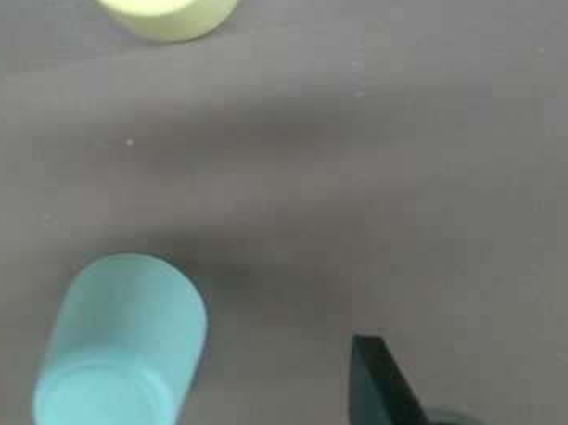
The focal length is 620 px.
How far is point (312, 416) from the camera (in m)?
0.326
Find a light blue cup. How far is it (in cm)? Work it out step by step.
Pixel: (132, 326)
Opposite edges: (49, 341), (187, 387)
Size in pixels = √((187 - 49)² + (387 - 341)²) = 145 px
Real size ≈ 6.2 cm
Distance from the camera = focal length · real size / size in pixels = 620 · 6.2 / 145 = 26.5 cm
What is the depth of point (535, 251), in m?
0.310
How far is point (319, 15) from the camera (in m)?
0.298
